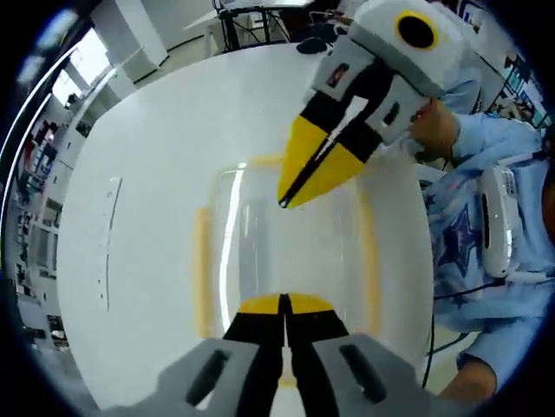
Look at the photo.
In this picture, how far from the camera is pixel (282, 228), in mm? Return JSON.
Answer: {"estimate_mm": 217}
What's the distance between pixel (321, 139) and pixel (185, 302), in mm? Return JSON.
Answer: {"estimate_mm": 249}
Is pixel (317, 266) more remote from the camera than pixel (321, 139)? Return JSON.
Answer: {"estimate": true}
